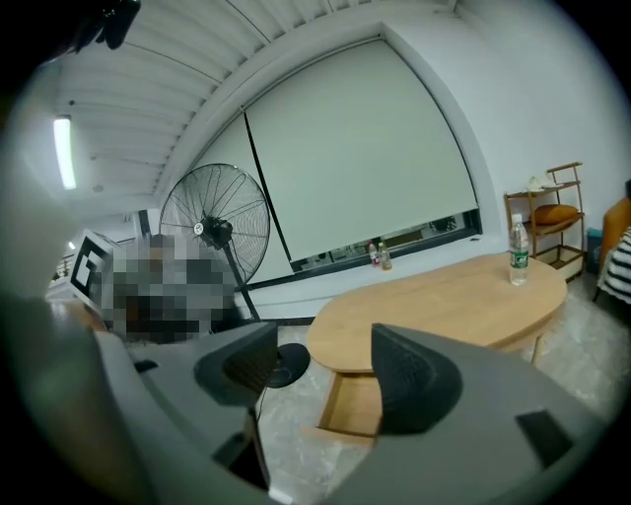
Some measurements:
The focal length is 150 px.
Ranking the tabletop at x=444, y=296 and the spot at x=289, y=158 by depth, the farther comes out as the spot at x=289, y=158.
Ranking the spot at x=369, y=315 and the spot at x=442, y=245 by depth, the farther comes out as the spot at x=442, y=245.
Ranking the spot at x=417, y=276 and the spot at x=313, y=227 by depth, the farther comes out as the spot at x=313, y=227.
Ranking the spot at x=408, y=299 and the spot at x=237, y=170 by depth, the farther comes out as the spot at x=237, y=170.
